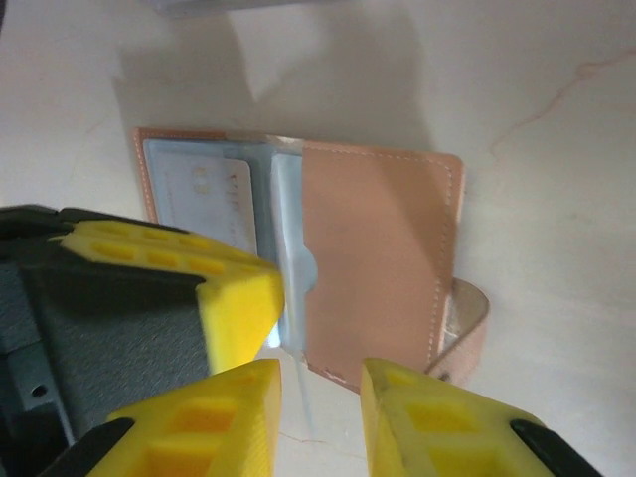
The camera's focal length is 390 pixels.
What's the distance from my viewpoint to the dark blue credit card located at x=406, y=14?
I can't tell, because I don't see any dark blue credit card.
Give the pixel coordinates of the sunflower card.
No sunflower card in view, so I can't say.
